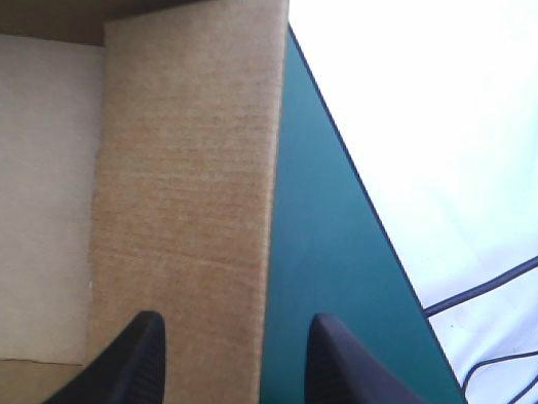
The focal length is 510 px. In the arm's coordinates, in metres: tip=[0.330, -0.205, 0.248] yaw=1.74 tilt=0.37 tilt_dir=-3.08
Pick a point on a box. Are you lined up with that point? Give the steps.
Box: pixel (153, 123)
Spot straight below the gripper: (223, 295)
Gap right in the picture: about -0.034 m
Gap up in the picture: about 0.076 m
Picture right, in the arm's axes = (cos(yaw), sin(yaw)) = (cos(1.74), sin(1.74)) = (-0.168, 0.986)
Picture up, in the arm's axes = (-sin(yaw), cos(yaw)) = (-0.986, -0.168)
Move = gap right * picture right + gap up * picture up = -0.034 * (-0.168, 0.986) + 0.076 * (-0.986, -0.168) = (-0.069, -0.046) m
Goal = tip + move = (0.330, -0.205) + (-0.069, -0.046) = (0.261, -0.251) m
Distance to move = sqrt((-0.069)^2 + (-0.046)^2) = 0.083 m
Lined up (within 0.02 m)? 0.083 >= 0.02, so no
